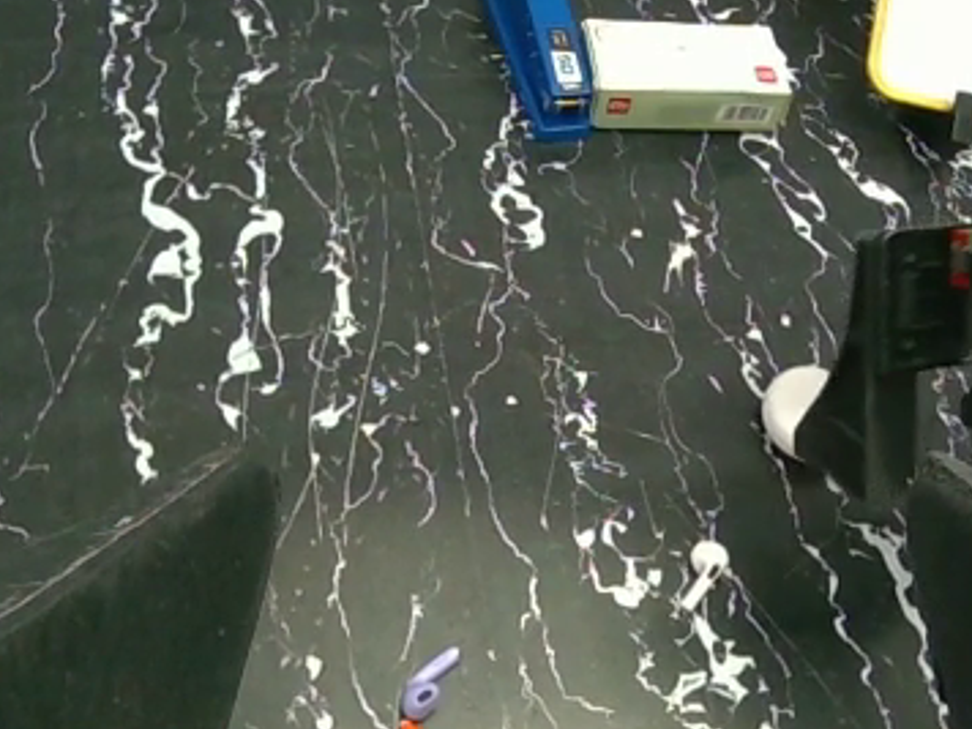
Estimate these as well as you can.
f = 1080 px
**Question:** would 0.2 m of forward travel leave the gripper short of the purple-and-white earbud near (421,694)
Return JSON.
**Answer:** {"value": false}

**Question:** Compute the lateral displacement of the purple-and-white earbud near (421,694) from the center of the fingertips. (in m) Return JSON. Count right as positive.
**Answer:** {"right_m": -0.067}

